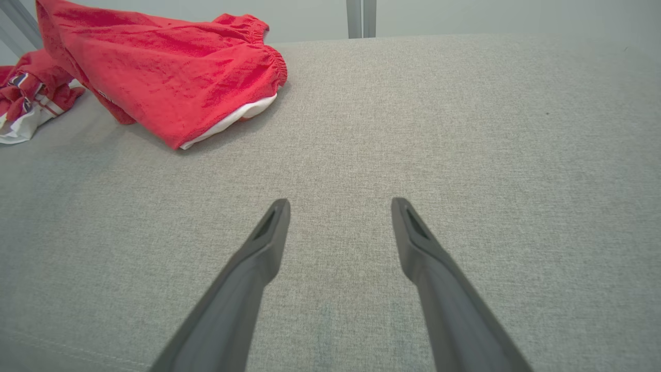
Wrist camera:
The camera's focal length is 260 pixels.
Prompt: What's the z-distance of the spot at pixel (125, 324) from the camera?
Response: approximately 19.0 cm

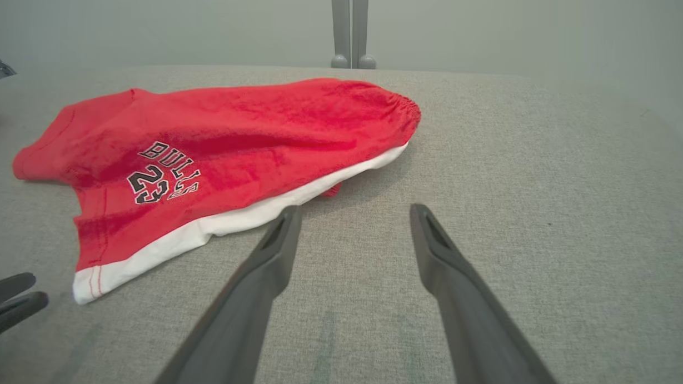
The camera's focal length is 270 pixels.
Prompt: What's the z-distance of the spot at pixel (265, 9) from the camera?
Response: approximately 58.5 cm

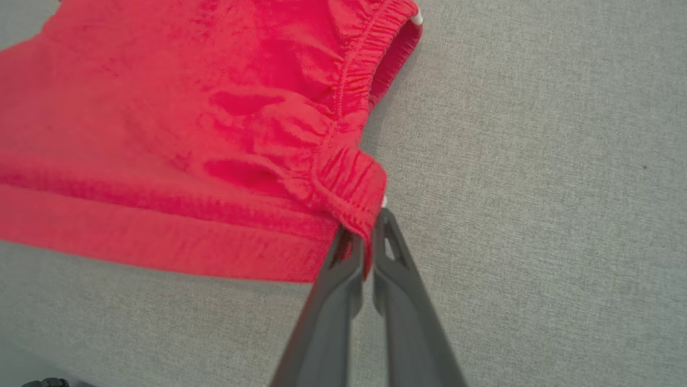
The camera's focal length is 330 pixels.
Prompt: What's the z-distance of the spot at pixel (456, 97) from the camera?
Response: approximately 22.5 cm

